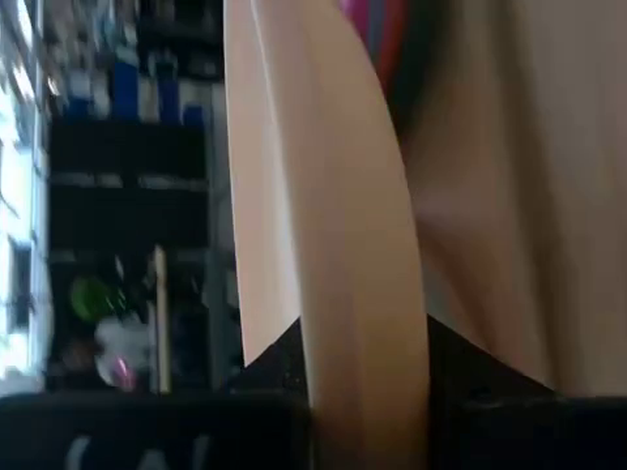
Checking: how far is pixel [141, 434] from my camera right now? Use a full sentence. From where the picture was taken, pixel [141, 434] is about 0.04 meters away.
Quick check: how far is pixel [7, 354] from pixel [107, 158]? Use a full sentence. Measured in 3D, the distance from pixel [7, 354] to pixel [107, 158] is 1.64 meters.
Is it pixel [107, 158] or pixel [302, 161] that's closer to the camera? Use a full sentence. Of pixel [107, 158] and pixel [302, 161], the lower depth value goes to pixel [302, 161].
Compared with pixel [80, 76], is pixel [324, 217] closer to the camera? Yes
If you stretched a string from pixel [302, 161] straight to pixel [103, 221], how long would it be? Use a full sentence. A straight line from pixel [302, 161] to pixel [103, 221] would be 3.13 meters long.
